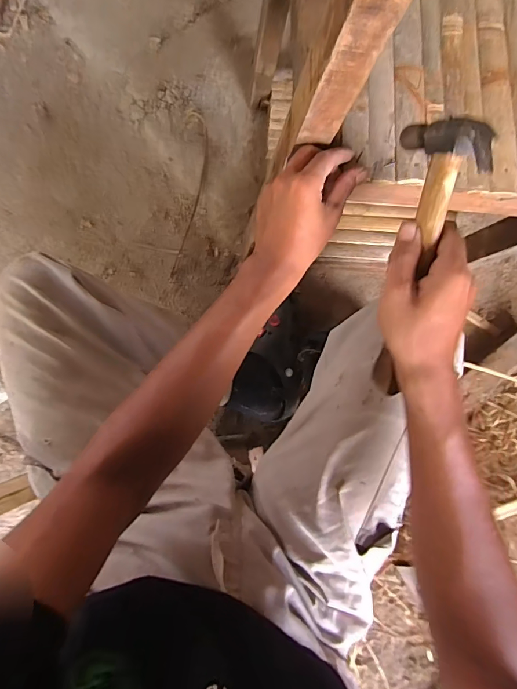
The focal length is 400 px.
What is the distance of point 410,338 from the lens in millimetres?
324

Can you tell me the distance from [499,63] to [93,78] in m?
0.784

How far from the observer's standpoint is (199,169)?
2.597 ft

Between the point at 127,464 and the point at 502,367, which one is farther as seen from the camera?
the point at 502,367

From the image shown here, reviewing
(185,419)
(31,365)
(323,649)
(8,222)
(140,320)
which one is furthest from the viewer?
(8,222)

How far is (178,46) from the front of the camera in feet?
2.617

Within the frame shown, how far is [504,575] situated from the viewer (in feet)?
1.120

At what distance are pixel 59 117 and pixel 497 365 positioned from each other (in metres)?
1.040

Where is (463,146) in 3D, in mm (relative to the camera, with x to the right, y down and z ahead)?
(150, -147, 279)

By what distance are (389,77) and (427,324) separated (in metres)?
0.278

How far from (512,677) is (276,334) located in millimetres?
505

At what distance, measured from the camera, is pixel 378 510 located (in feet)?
1.542

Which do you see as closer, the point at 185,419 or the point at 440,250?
the point at 440,250

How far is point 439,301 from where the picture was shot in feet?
1.024

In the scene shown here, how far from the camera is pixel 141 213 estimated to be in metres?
0.806

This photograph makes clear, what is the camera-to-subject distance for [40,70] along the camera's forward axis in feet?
2.601

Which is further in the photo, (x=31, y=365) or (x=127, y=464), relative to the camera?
(x=31, y=365)

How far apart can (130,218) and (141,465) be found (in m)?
0.620

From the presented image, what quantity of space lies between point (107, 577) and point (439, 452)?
1.023 ft

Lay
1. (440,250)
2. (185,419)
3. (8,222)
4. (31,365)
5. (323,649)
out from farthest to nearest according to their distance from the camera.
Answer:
(8,222)
(31,365)
(323,649)
(185,419)
(440,250)

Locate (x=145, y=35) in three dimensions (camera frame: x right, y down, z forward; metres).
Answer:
(-0.248, -0.679, 0.783)

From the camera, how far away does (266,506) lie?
499mm

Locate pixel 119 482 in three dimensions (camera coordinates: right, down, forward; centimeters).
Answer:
(-11.0, 10.5, 32.5)
